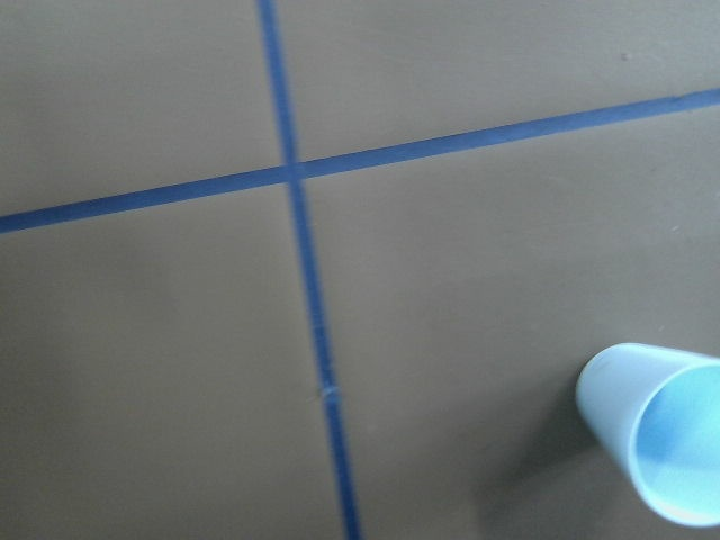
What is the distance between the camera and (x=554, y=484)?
1.069ft

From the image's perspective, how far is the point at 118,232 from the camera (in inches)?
12.22

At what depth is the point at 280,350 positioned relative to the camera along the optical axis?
1.039ft

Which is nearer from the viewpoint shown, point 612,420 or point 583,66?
point 612,420

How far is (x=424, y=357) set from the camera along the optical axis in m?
0.319

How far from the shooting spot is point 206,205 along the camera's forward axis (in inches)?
12.23

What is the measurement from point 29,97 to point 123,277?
0.118 meters

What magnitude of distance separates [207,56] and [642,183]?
0.886 ft

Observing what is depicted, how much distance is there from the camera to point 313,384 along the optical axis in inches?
12.54

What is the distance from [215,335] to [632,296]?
0.255m

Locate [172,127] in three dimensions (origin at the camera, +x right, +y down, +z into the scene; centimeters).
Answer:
(-11.0, -8.5, 30.8)

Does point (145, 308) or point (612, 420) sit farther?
point (145, 308)

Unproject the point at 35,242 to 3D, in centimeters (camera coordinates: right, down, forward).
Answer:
(-19.3, -1.8, 30.9)

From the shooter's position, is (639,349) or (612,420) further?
(639,349)

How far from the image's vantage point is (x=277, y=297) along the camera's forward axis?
1.033ft

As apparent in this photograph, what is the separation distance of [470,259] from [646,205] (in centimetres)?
11.1

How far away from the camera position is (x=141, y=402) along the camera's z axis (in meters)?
0.317

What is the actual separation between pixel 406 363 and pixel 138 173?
0.196 meters

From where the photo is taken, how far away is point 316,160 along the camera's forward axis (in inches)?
12.25

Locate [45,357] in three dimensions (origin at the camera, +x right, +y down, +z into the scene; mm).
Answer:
(-189, 51, 314)

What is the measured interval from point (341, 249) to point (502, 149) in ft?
0.371
